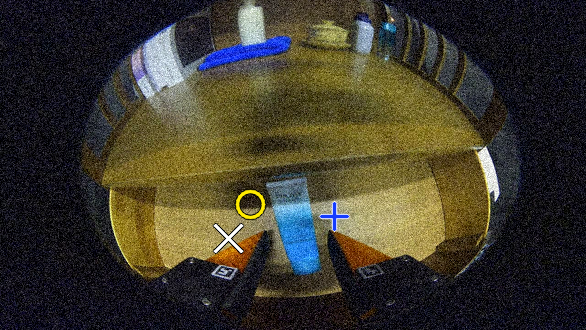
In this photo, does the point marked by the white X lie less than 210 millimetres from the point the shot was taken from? yes
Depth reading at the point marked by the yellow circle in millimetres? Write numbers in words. one hundred sixty-three millimetres
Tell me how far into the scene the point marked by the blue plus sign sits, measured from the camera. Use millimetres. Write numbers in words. one hundred fifty-seven millimetres
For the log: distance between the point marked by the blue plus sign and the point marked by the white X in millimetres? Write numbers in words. one hundred twenty-nine millimetres
